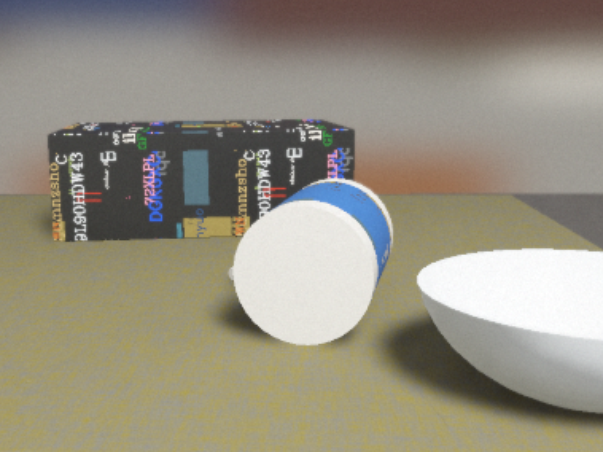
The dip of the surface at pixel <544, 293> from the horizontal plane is 53°.
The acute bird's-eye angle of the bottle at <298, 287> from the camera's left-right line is 78°.
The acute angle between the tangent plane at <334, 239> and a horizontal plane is 90°.
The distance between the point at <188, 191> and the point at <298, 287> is 9.6 inches.
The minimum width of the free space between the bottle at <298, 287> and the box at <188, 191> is 4.3 inches.
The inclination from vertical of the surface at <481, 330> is 19°.
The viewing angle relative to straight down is 79°.
